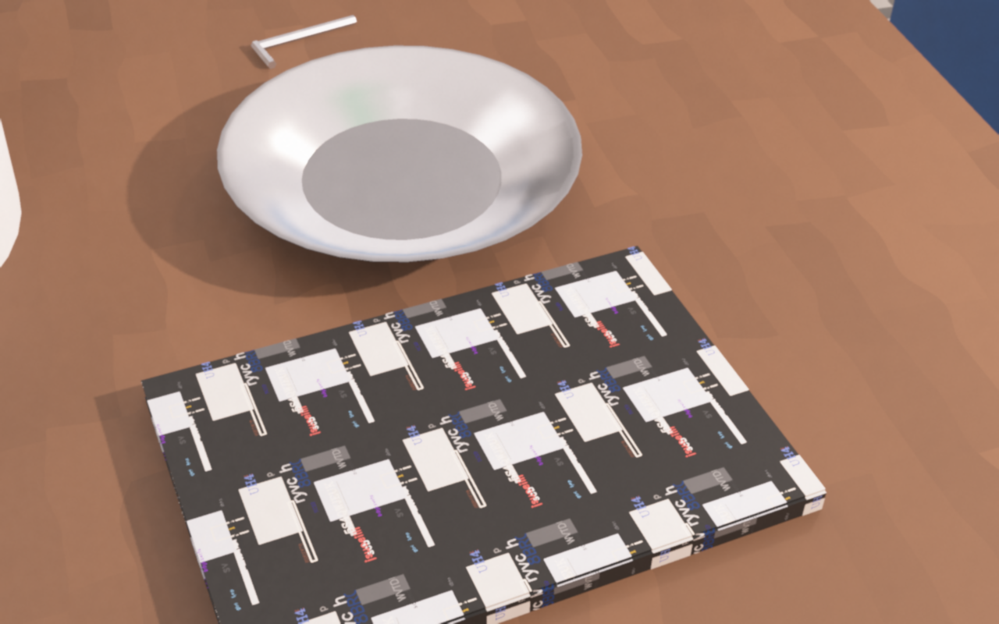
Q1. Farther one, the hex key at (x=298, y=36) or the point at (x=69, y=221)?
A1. hex key at (x=298, y=36)

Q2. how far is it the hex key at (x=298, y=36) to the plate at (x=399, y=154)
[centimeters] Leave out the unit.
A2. 11.4

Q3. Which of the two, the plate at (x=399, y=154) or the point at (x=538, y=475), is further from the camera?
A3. plate at (x=399, y=154)

